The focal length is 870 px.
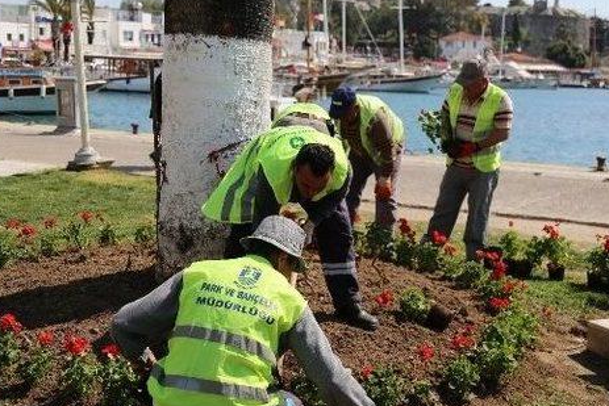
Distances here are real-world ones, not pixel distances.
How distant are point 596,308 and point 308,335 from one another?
187 inches

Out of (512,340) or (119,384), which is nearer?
(119,384)

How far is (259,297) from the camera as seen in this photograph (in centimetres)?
341

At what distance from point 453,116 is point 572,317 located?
2.40 metres

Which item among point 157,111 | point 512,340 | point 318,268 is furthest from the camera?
point 157,111

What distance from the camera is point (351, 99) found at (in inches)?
304

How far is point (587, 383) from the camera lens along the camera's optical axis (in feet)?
19.1

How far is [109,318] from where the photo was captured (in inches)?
225

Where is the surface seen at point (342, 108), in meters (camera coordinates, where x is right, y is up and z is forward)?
(0.34, 0.85, 7.75)

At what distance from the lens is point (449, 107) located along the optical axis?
8.66 meters

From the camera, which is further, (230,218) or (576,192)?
(576,192)

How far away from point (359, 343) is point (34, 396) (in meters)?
1.99

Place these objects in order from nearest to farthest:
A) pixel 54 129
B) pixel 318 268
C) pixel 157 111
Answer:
pixel 318 268 → pixel 157 111 → pixel 54 129

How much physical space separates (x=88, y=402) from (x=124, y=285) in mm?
1437

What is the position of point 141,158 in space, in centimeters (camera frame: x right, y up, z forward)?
(-321, 88, 1707)

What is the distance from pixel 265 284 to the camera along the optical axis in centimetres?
344

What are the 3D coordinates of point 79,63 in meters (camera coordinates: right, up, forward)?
(-4.25, 2.64, 16.40)

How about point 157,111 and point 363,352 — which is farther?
point 157,111

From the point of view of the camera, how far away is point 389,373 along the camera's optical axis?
16.1 ft

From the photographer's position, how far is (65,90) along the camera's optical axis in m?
22.3

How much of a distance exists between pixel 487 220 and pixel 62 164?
31.4 ft

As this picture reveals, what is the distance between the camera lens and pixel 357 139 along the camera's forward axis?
27.9 feet

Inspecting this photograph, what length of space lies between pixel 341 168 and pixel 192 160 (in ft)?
4.24
